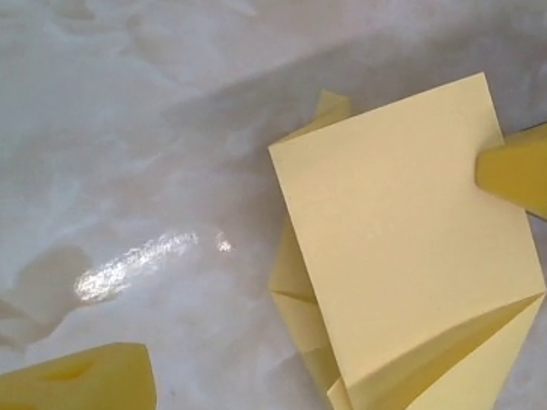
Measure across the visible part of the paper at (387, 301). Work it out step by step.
Real size ≈ 10.9 cm
Edge pixels: (291, 331), (536, 257)
Size in pixels = √((536 - 291)² + (331 - 257)²) = 256 px
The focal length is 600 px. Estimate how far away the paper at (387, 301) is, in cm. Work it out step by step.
Depth = focal length · real size / size in pixels = 600 · 10.9 / 256 = 25.5 cm
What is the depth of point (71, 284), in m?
0.215
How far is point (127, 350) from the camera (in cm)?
8.6
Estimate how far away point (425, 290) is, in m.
0.236
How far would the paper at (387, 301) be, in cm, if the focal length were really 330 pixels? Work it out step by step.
Depth = focal length · real size / size in pixels = 330 · 10.9 / 256 = 14.1 cm
